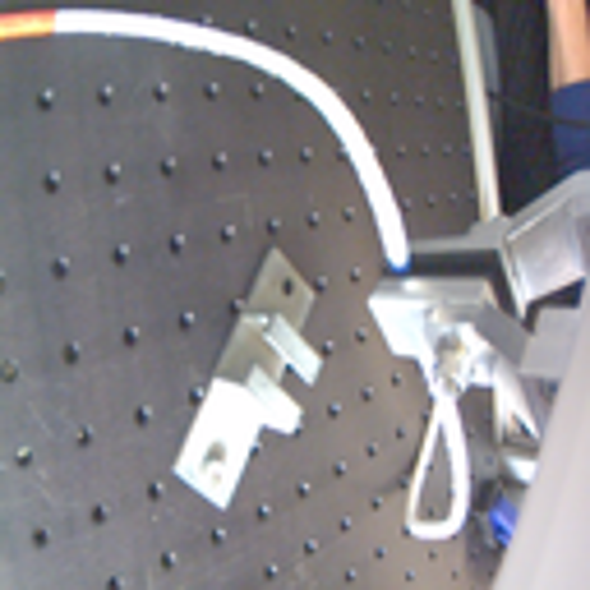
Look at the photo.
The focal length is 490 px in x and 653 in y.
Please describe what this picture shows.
The picture shows a dark perforated board with a loose metal bracket on it, a white cable curving towards a metallic assembly, and a white loop hanging beneath that assembly.
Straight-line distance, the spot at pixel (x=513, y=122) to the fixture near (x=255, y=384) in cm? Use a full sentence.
The 3D distance between the spot at pixel (x=513, y=122) and the fixture near (x=255, y=384) comes to 79.0 centimeters.
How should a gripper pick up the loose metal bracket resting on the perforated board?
It should grasp the bracket firmly by one of its upright tabs and lift it straight away from the board.
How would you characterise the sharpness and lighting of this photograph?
The photograph is somewhat blurry, with bright glare on the metal and white surfaces.
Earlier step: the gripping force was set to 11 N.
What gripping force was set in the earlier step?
The gripping force was set to 11 N.
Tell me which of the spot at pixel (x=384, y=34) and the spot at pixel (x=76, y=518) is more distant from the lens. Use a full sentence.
Depth comparison of the spot at pixel (x=384, y=34) and the spot at pixel (x=76, y=518): the farther is the spot at pixel (x=384, y=34).
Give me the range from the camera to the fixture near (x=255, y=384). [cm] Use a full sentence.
The fixture near (x=255, y=384) has a depth from the camera of 18.9 centimeters.
